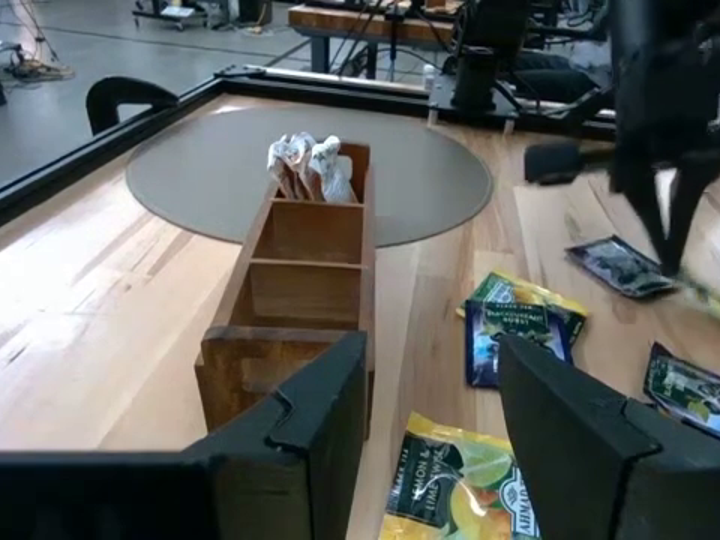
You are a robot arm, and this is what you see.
### From this vantage point, how far off is the point at <482, 201> in millimeters? Roughly is fine.
approximately 489 mm

### Distance between the point at <197, 368> and the point at <56, 35> please
Give it in millimeters. Roughly is fine.
approximately 4650 mm

### Report the depth value at the point at <197, 368>. Give it in millimeters. Roughly is fine.
approximately 229 mm

### What distance is the point at <110, 183> from the camera at in millimeters? Roughly is fine.
approximately 482 mm

### The point at <65, 81> vs the point at <344, 378>: how much deeper into the scene is the first in millimeters? Roughly is fine.
approximately 3297 mm

### What depth does the camera see the point at <56, 35> at in millimeters? Roughly is fine.
approximately 3879 mm

### Less than 790 mm between the lens and the point at <108, 209>? (yes/no)
yes

